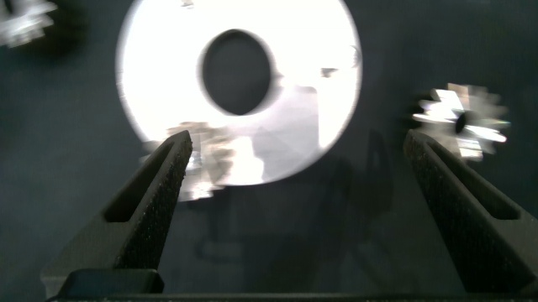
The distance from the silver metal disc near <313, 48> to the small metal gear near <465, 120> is 9.4 cm.
